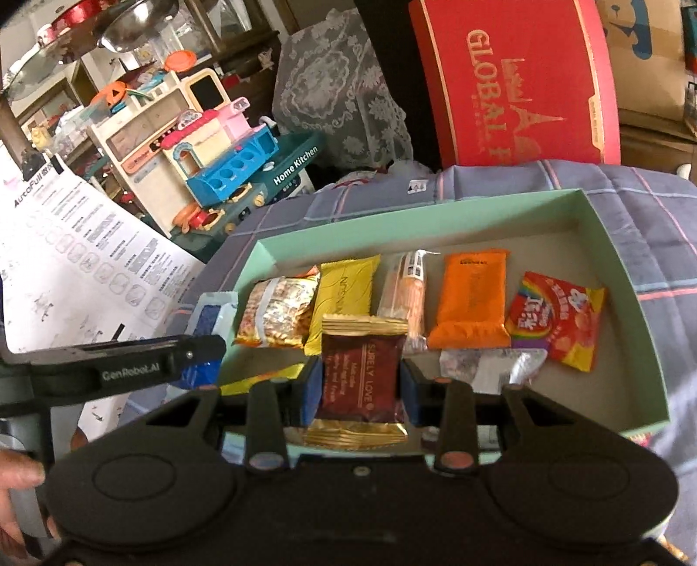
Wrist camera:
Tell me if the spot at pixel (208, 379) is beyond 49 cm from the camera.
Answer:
no
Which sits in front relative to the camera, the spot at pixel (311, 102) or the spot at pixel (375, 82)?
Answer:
the spot at pixel (375, 82)
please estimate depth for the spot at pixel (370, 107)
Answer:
82.0 cm
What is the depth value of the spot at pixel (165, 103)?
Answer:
68.3 cm
